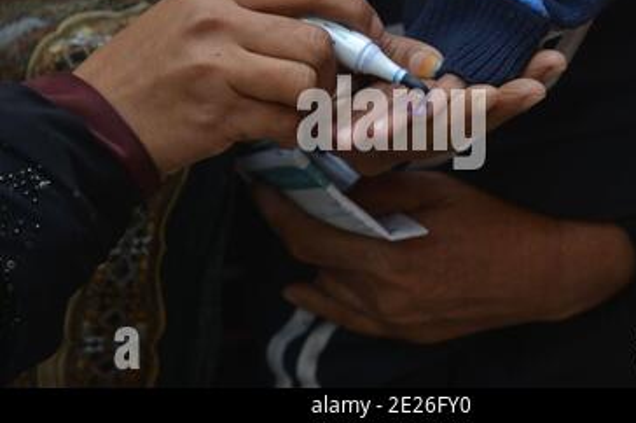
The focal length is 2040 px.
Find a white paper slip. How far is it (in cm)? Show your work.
Position in the image: (324, 191)
Edges: (248, 154), (423, 235)
Apparent size = √((423 − 248)² + (235 − 154)²) = 193 px
Physical size ≈ 9.4 cm
Distance from the camera = focal length × physical size / apparent size = 2040 × 9.4 / 193 = 99.4 cm
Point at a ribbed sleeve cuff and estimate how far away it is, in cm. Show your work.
Position in the image: (479, 32)
Edges: (421, 13), (535, 49)
Apparent size = √((535 − 421)² + (49 − 13)²) = 120 px
Physical size ≈ 5.2 cm
Distance from the camera = focal length × physical size / apparent size = 2040 × 5.2 / 120 = 88.4 cm
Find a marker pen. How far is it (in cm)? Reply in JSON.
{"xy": [341, 35], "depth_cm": 88.8}
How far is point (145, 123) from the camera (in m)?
0.90
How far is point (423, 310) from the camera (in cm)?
106.3
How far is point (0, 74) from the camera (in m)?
1.00
